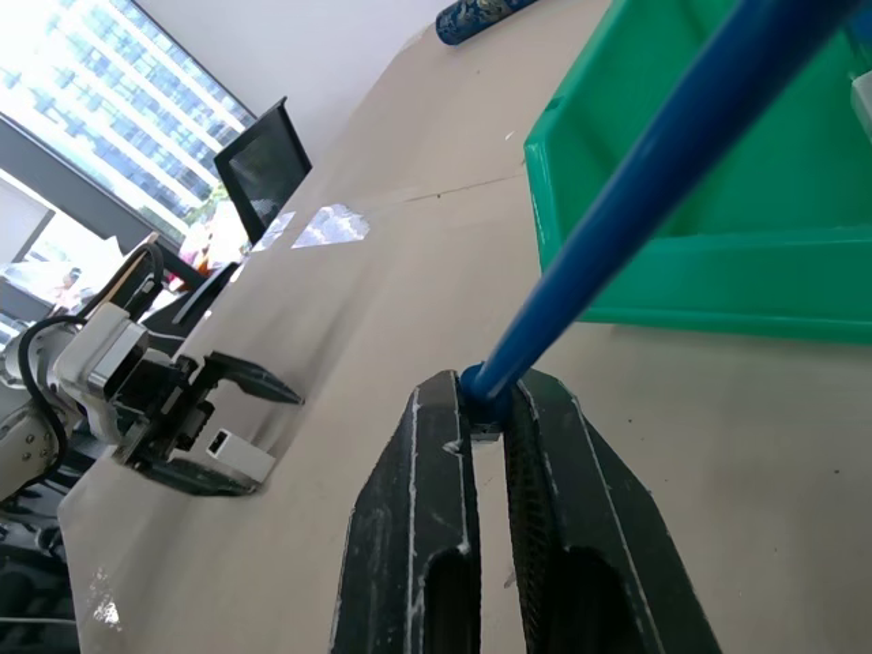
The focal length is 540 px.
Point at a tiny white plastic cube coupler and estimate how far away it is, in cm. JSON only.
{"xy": [228, 448], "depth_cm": 29.6}
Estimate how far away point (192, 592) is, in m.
0.286
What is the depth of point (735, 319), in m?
0.139
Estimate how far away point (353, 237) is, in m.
0.447
